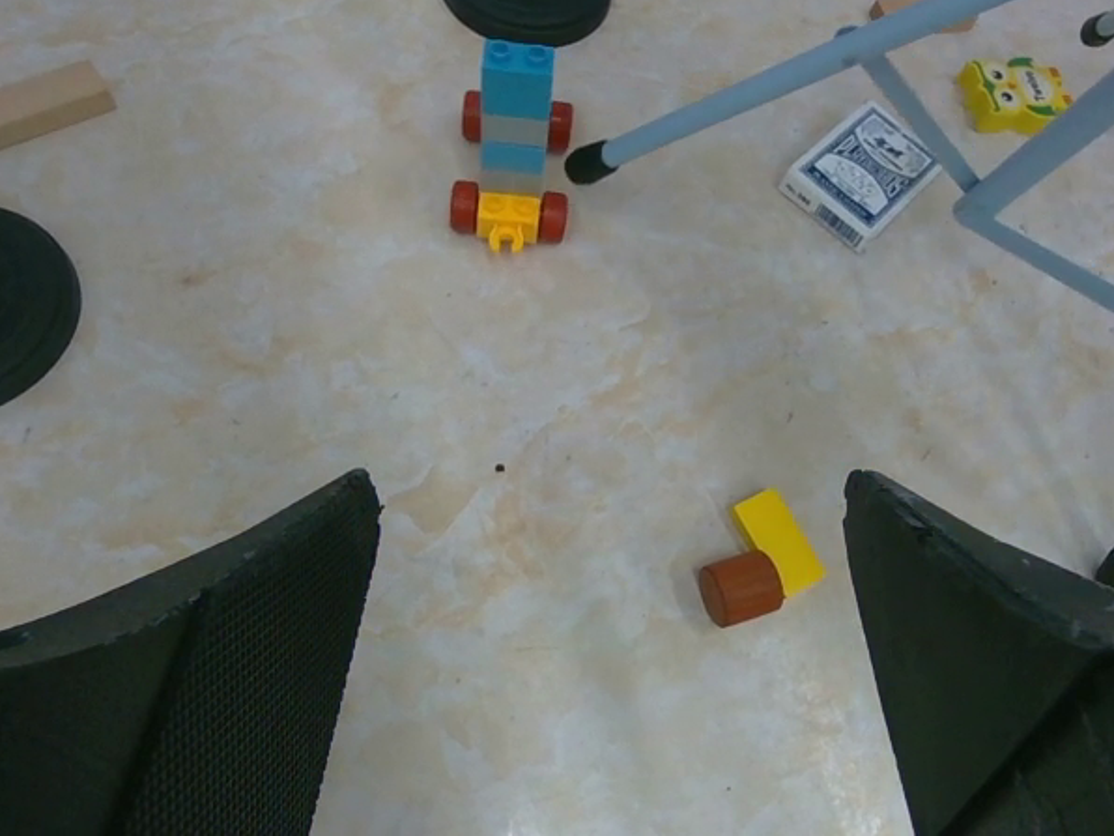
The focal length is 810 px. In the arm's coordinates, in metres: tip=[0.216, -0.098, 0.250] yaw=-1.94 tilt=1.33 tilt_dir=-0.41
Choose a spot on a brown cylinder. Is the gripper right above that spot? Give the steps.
Brown cylinder: at (739, 582)
Where the gripper would land: (531, 661)
Offset right in the image ~ 0.090 m
Offset up in the image ~ 0.033 m
Image right, in the arm's axes = (cos(yaw), sin(yaw)) = (cos(-1.94), sin(-1.94)) = (-0.361, -0.933)
Image up, in the arm's axes = (-sin(yaw), cos(yaw)) = (0.933, -0.361)
Move = offset right * image right + offset up * image up = 0.090 * (-0.361, -0.933) + 0.033 * (0.933, -0.361) = (-0.002, -0.096) m
Target = tip + move = (0.216, -0.098) + (-0.002, -0.096) = (0.214, -0.194) m
Length of the move = sqrt((-0.002)**2 + (-0.096)**2) = 0.096 m
Lined up (within 0.02 m)? 0.096 >= 0.02, so no
